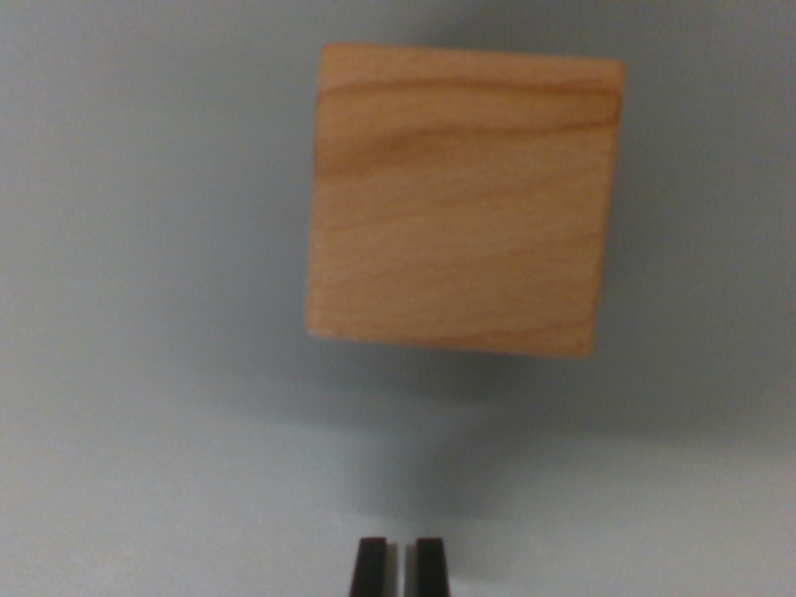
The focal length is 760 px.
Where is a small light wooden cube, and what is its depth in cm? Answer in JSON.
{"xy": [465, 162], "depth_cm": 11.2}
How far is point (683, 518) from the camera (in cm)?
16.0
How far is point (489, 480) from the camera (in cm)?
16.1
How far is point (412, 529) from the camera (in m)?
0.162
